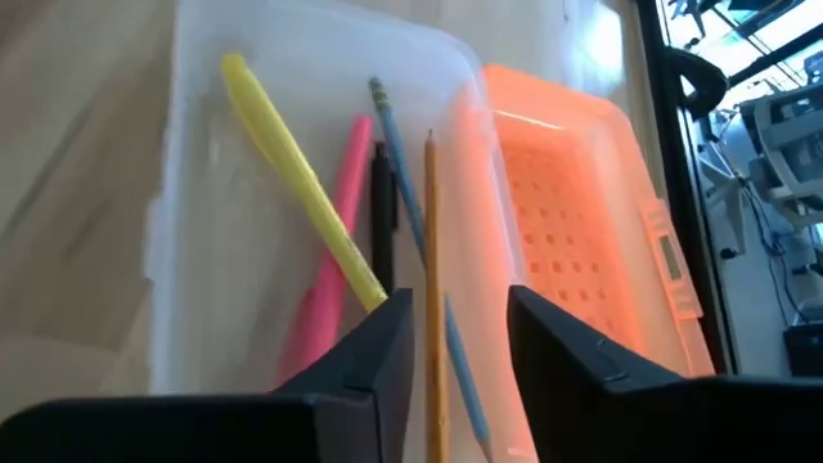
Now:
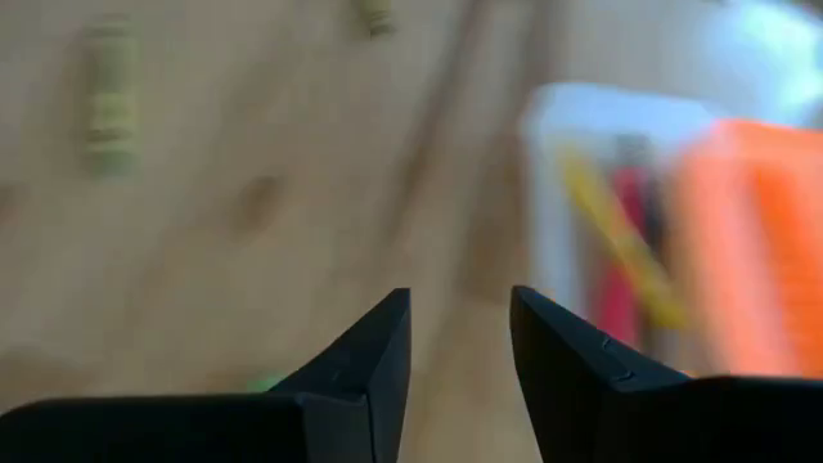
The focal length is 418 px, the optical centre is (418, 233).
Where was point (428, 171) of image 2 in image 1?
out of view
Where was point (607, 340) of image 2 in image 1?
on the gripper
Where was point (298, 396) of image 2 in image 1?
on the gripper
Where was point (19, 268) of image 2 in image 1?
out of view
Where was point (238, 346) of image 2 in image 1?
out of view
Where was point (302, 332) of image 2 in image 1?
out of view
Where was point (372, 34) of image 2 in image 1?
out of view
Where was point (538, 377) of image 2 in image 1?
on the gripper
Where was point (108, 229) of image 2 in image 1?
out of view
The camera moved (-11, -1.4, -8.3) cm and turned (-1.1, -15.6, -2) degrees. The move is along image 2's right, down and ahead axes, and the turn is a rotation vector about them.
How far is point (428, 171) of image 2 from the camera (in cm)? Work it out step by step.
Match in image 1: out of view, so can't triangulate
Depth ≈ 24.8 cm
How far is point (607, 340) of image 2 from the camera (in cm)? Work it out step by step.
Match in image 1: it moves with the camera, so can't triangulate
Depth ≈ 7.2 cm
